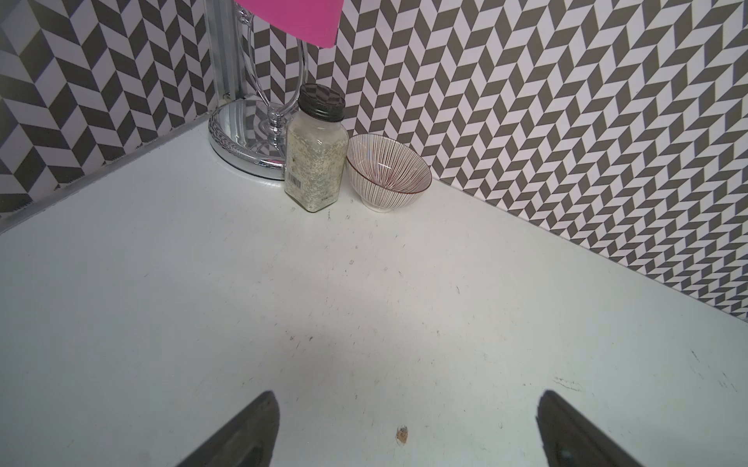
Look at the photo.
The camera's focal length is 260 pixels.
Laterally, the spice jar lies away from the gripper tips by 8.1 cm to the left.
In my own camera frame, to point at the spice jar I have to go up.
